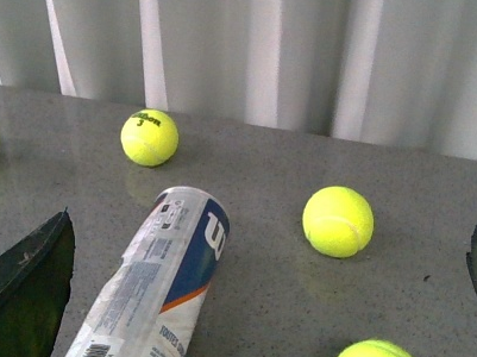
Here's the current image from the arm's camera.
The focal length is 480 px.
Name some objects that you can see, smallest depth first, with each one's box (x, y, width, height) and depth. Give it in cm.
1. yellow tennis ball: [302, 186, 72, 72]; 43.4 cm
2. yellow tennis ball: [120, 109, 58, 58]; 55.4 cm

